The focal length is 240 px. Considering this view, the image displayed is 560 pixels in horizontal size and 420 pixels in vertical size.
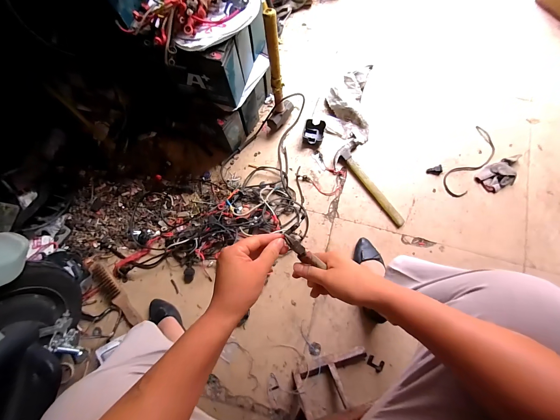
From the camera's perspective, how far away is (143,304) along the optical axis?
74.8 cm

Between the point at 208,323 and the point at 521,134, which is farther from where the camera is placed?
the point at 521,134

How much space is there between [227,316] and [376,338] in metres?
0.61

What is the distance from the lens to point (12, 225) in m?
0.72

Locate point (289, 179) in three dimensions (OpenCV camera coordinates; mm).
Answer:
(31, -104, 839)

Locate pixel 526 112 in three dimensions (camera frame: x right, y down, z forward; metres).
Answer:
(0.902, -0.358, 0.894)

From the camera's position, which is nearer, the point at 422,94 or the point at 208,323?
the point at 208,323

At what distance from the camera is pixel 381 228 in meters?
0.80

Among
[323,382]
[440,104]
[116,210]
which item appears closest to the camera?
[323,382]

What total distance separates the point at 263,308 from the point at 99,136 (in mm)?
799

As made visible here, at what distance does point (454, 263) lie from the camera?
30.55 inches

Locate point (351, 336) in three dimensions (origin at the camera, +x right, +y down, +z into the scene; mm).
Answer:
(215, 378, 730)

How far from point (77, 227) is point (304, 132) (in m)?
0.82

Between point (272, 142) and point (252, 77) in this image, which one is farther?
point (272, 142)

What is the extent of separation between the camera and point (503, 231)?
797 millimetres

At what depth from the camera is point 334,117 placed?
87.4 cm

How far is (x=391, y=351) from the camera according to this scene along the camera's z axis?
2.321ft

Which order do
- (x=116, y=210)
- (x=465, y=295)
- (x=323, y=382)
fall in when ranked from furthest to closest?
(x=116, y=210), (x=323, y=382), (x=465, y=295)

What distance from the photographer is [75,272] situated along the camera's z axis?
720 millimetres

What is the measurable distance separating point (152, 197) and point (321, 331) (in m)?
0.69

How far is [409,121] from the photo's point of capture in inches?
36.17

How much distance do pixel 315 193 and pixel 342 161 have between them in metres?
0.15

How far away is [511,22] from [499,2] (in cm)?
10.2
